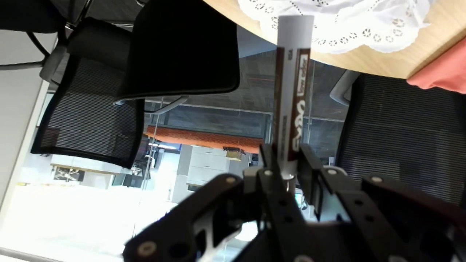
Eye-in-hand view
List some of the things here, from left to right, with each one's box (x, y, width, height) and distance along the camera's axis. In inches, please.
- black mesh chair: [31, 17, 113, 151]; 53.3 in
- black mesh chair: [116, 0, 124, 114]; 23.6 in
- orange cloth: [145, 126, 117, 27]; 162.4 in
- white cabinet: [187, 147, 43, 38]; 195.0 in
- white lace doily: [238, 0, 197, 53]; 14.3 in
- black mesh chair: [336, 74, 130, 131]; 34.1 in
- orange cloth: [407, 38, 59, 56]; 17.2 in

